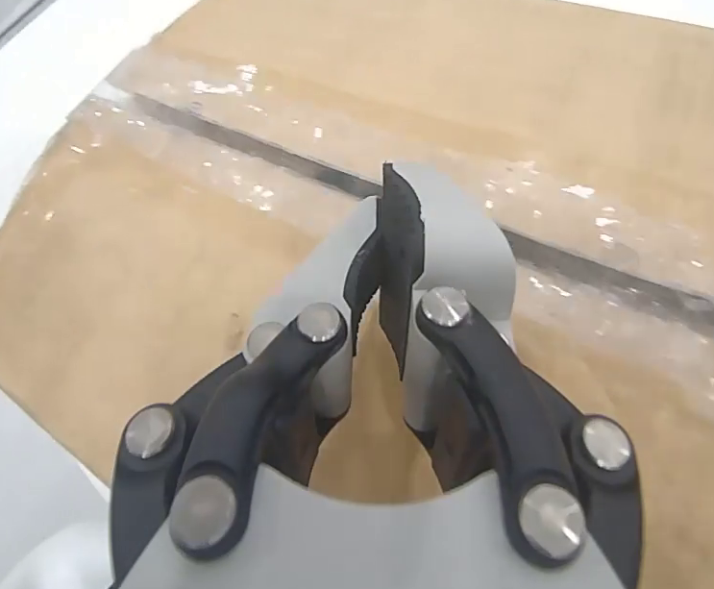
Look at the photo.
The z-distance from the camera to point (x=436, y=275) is 9.6 centimetres.
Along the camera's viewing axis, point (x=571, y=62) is 16.1 centimetres out.
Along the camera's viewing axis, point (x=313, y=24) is 20.2 centimetres out.
